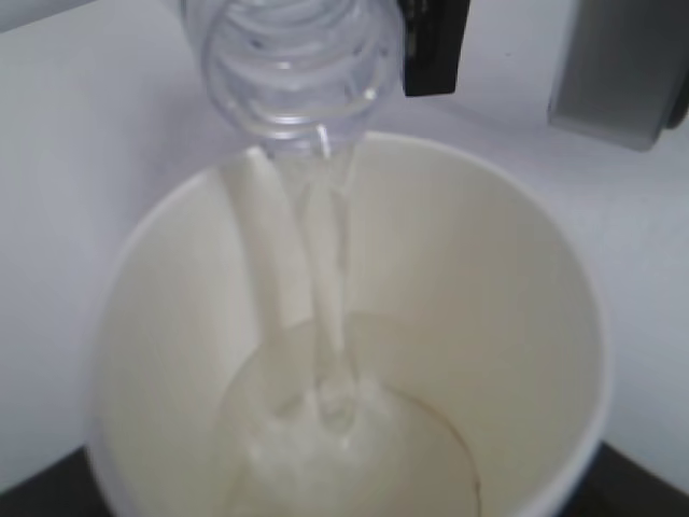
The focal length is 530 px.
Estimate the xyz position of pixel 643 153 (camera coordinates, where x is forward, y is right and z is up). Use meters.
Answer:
(0.283, 0.158, 0.046)

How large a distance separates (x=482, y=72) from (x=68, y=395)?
0.282 metres

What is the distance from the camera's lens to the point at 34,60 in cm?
33.8

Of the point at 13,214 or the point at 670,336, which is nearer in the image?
the point at 670,336

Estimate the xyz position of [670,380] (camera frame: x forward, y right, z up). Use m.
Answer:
(0.198, 0.121, -0.052)

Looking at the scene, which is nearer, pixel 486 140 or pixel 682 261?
pixel 682 261

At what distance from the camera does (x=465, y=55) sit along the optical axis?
34.5 centimetres

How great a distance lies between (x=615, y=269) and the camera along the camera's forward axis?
23.2cm

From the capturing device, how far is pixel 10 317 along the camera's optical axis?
0.215 metres

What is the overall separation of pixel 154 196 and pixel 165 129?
5.2 cm

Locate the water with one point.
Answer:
[328, 322]

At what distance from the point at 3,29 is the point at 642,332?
17.05 inches

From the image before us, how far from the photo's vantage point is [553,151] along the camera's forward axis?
11.16 inches

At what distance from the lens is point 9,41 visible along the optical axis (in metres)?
0.354

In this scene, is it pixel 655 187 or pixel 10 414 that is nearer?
pixel 10 414

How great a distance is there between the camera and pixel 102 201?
25.7 cm

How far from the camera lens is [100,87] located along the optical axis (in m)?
0.319
